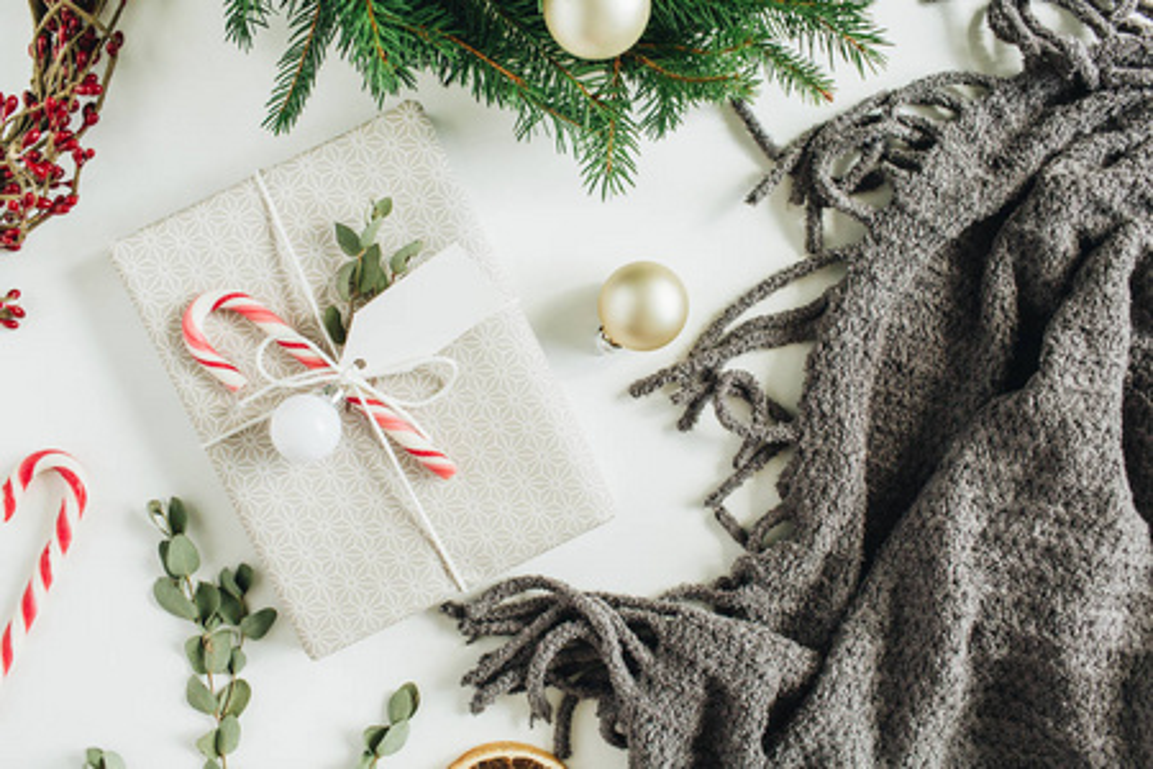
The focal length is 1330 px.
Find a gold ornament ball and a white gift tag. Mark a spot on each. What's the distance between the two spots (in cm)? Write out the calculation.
Gold ornament ball: at (641, 306), depth ~ 62.3 cm
White gift tag: at (421, 314), depth ~ 62.8 cm
Gap across the image ~ 10.4 cm
Depth gap = 62.8 - 62.3 = 0.5 cm
Straight-line distance = sqrt(gap across the image**2 + depth gap**2) = sqrt(10.4**2 + 0.5**2) = 10.4 cm
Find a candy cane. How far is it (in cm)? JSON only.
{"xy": [303, 357], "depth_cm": 62.9}
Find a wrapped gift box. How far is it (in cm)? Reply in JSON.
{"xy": [354, 488], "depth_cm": 64.5}
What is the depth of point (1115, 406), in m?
0.637
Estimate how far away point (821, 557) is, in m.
0.653
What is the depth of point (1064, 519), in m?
0.635
